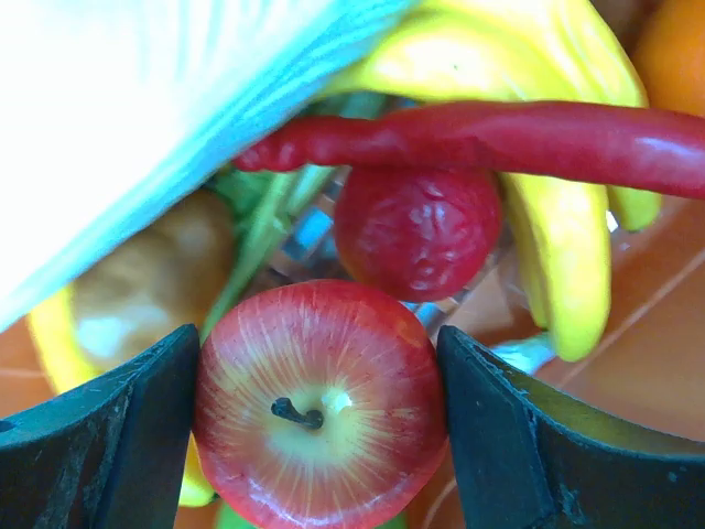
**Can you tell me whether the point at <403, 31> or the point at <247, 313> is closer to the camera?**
The point at <247, 313>.

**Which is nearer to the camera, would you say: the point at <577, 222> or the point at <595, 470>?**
The point at <595, 470>.

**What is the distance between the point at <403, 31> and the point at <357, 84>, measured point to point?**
2.1cm.

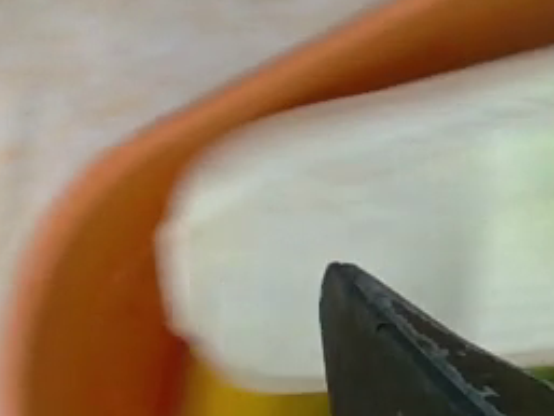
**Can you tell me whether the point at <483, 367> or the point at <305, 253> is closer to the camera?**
The point at <483, 367>.

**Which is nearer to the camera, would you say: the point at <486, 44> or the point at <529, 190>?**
The point at <529, 190>.

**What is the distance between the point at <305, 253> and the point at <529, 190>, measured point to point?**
5.1cm.

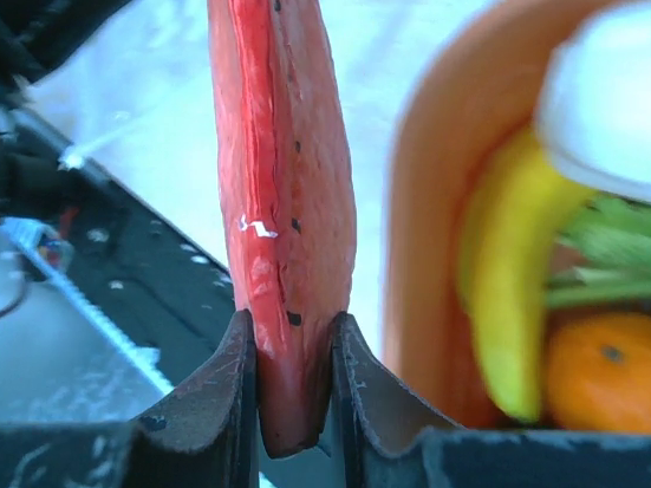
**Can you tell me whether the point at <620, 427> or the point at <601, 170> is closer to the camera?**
The point at <601, 170>.

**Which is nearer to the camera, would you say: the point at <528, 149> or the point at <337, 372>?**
The point at <337, 372>.

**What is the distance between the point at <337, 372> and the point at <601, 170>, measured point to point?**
13.3cm.

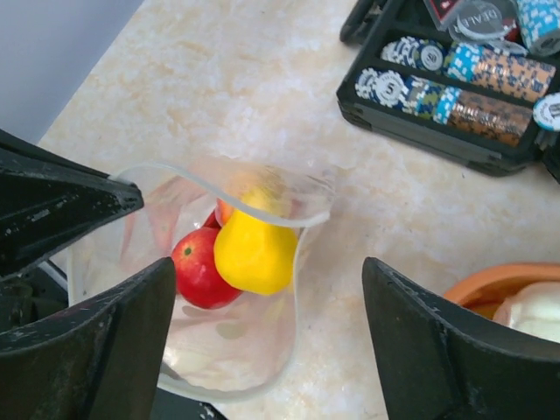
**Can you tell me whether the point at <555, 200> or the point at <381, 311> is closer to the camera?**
The point at <381, 311>.

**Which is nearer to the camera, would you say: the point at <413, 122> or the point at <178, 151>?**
The point at <413, 122>.

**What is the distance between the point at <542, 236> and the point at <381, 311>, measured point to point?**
34.4cm.

